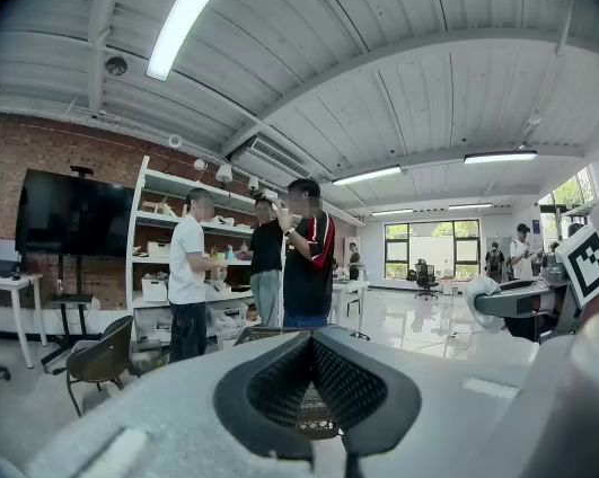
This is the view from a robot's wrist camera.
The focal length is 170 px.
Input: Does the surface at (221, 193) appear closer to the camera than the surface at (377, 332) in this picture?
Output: yep
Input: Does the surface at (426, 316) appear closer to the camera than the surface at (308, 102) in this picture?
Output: nope
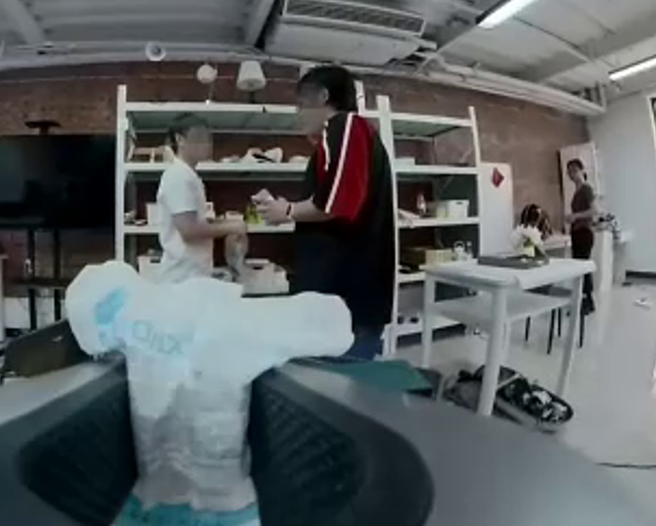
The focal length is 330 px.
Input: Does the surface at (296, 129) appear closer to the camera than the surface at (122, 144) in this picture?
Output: nope
